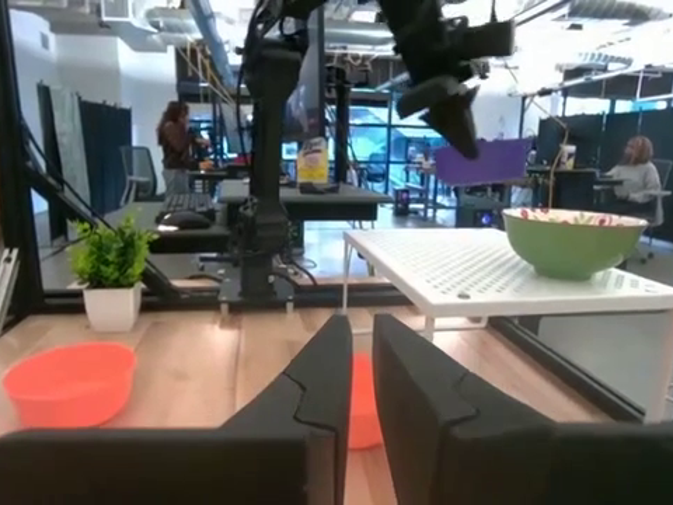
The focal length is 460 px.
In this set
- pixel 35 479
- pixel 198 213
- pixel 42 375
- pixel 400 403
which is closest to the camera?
pixel 35 479

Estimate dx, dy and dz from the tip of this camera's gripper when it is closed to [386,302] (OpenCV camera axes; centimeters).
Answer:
(7.8, 6.6, 67.8)

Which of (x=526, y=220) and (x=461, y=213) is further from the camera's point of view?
(x=461, y=213)

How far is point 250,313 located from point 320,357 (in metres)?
0.672

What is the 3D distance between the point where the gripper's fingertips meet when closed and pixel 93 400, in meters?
0.402

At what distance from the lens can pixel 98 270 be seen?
0.601 metres

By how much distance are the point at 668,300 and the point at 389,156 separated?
420.5cm

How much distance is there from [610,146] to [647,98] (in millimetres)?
759

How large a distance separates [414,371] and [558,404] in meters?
0.501

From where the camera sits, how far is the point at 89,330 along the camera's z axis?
644 mm

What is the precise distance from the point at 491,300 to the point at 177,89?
16.382 feet

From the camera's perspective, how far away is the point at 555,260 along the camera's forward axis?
0.393 meters

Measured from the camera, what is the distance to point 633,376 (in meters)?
2.249

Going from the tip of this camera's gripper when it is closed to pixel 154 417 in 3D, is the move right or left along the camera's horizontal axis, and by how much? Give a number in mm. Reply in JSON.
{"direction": "left", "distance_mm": 187}

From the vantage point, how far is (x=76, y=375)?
47.1 cm

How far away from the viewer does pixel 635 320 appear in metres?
3.012

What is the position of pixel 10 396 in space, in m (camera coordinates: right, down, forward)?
(-0.294, 0.130, 0.396)

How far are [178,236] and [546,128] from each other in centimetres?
448.2

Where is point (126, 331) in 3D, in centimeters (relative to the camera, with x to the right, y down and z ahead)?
(-30.1, 11.4, 64.0)

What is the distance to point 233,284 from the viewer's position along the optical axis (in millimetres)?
805

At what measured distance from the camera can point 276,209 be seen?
0.733m

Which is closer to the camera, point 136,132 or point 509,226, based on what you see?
point 509,226

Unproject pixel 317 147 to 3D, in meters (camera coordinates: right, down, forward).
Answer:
(-0.058, -0.314, 1.376)

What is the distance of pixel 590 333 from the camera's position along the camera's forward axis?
277.8 centimetres

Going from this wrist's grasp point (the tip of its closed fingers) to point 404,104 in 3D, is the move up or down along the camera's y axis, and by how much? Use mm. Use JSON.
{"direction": "up", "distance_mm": 160}

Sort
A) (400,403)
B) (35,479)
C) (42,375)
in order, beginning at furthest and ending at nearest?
(42,375)
(400,403)
(35,479)

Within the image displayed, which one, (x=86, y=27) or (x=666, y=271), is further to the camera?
(x=86, y=27)
